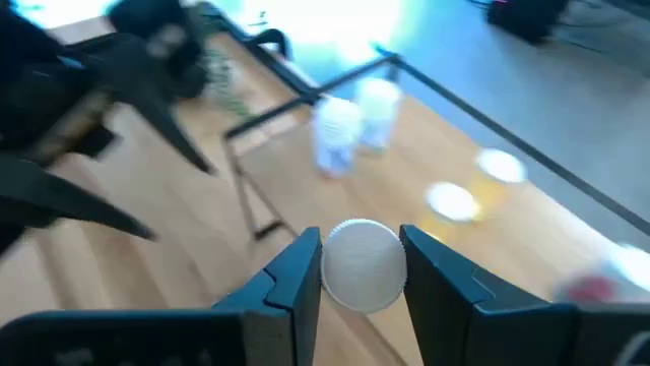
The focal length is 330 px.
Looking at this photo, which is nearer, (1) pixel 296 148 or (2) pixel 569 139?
(1) pixel 296 148

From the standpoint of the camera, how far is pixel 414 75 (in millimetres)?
2062

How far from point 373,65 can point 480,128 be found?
1681 mm

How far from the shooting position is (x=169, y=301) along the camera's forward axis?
14.06 inches

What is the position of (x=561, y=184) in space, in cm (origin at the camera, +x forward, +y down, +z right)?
(160.0, 0.5, 112.5)

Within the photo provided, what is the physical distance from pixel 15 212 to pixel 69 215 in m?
0.02

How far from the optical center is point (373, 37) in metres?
2.33

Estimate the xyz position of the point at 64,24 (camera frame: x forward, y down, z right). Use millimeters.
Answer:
(626, -304, -513)

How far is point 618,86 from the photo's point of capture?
6.900ft

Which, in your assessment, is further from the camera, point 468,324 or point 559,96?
point 559,96

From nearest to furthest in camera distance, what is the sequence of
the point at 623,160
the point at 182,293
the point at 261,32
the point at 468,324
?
the point at 468,324 < the point at 182,293 < the point at 261,32 < the point at 623,160

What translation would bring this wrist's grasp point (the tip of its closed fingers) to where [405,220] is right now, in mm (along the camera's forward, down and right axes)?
(163, 12, 51)

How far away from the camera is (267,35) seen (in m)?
0.61

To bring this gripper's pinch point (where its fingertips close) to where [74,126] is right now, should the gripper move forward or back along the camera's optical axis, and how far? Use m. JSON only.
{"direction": "forward", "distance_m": 0.070}

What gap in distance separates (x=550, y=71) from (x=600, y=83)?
0.30m

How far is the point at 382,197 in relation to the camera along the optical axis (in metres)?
0.28

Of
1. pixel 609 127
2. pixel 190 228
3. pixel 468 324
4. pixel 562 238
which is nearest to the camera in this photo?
pixel 468 324

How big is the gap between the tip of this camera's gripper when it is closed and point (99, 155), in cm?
17.2

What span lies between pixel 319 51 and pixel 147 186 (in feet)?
6.41

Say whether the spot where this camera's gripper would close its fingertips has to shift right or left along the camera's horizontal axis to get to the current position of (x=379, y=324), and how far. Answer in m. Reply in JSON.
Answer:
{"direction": "right", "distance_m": 0.021}

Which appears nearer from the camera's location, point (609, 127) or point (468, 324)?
point (468, 324)

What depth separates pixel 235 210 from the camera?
430 mm

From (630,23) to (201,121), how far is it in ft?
11.24

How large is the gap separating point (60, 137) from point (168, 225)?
0.26m

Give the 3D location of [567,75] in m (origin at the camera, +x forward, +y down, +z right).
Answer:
(2.150, -0.710, 1.553)

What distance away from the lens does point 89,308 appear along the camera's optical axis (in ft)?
1.14

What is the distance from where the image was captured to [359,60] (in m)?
2.14
